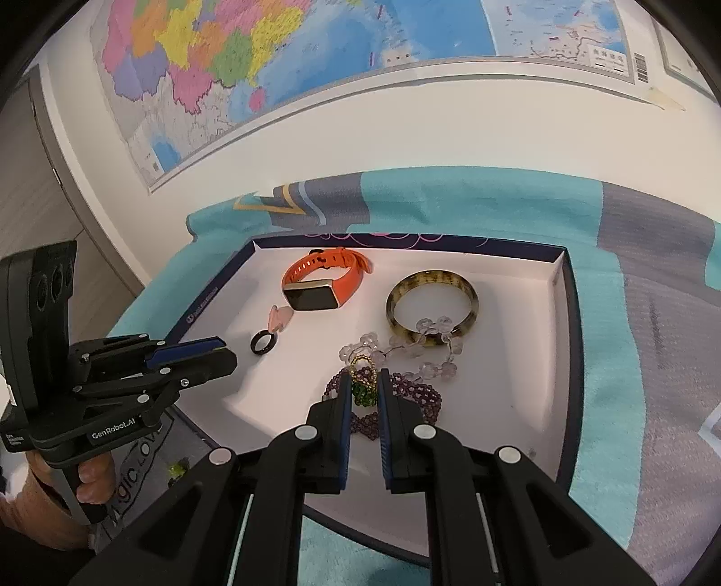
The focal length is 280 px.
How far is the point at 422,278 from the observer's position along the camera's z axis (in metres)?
0.20

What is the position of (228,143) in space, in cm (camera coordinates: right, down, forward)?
(-20.2, -25.5, 32.6)

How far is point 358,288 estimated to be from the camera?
216 mm

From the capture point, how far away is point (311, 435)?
0.08 meters

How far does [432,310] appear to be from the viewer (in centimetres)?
17.9

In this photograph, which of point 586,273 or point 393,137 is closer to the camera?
point 586,273

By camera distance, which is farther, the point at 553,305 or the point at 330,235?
the point at 330,235

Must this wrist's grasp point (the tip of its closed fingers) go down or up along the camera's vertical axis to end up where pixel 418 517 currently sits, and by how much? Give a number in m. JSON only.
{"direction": "down", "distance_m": 0.059}

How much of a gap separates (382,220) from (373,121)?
4.48 inches

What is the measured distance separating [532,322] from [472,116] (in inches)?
7.49

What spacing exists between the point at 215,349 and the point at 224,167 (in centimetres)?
35.2

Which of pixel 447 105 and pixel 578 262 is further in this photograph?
pixel 447 105

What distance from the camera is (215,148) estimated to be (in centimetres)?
34.1

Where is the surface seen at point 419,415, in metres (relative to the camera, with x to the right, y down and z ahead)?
(0.020, 0.036, 0.091)

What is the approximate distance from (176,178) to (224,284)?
394 millimetres

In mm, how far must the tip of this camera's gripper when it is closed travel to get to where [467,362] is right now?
63

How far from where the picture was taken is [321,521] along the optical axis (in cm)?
8.7

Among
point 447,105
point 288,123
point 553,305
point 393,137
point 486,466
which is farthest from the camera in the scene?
point 288,123

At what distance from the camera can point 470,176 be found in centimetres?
22.7

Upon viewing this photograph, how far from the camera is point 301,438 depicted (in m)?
0.07

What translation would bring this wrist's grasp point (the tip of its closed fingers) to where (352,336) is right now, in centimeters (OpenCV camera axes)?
(-0.8, -2.0, 5.7)

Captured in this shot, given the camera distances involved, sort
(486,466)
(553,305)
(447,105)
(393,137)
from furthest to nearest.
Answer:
(393,137) > (447,105) > (553,305) > (486,466)

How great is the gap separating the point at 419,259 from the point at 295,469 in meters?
0.17

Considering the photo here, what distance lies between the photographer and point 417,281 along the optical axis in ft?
0.65

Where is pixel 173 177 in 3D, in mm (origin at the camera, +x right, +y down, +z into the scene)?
(-406, -289, 439)

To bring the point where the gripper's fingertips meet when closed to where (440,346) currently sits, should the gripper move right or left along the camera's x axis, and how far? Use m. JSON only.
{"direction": "right", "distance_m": 0.044}

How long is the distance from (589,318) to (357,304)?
0.547ft
